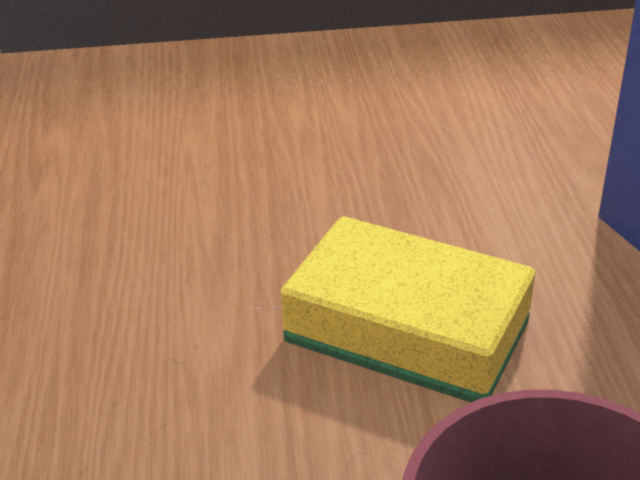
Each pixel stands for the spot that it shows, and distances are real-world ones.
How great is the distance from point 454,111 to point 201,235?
185 millimetres

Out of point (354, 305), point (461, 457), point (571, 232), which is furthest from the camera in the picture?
point (571, 232)

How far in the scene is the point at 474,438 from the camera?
275 millimetres

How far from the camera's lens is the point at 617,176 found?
0.495 m

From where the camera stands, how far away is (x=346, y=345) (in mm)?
430

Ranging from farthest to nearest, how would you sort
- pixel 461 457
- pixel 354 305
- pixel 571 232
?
pixel 571 232 > pixel 354 305 > pixel 461 457

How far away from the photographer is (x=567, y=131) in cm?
58.7

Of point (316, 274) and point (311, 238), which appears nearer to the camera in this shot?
point (316, 274)

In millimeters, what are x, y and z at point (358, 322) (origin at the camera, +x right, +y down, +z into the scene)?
(16, 34, 419)

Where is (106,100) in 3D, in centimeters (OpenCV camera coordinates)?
(-13.1, -8.6, 62.7)

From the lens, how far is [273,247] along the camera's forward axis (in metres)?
0.504

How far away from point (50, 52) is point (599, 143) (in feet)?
1.186

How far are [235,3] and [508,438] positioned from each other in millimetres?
675

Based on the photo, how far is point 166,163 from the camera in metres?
0.568

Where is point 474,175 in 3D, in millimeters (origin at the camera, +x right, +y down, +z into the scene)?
(84, -35, 552)

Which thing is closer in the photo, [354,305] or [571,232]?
[354,305]

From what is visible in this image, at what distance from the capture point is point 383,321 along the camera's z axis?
41.3 cm

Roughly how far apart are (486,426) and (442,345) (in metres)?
0.129

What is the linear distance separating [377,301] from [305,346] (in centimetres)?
4.2

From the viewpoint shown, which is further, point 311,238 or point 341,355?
point 311,238

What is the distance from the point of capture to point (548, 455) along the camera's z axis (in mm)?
284

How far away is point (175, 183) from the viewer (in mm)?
551

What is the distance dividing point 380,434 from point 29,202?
9.60 inches
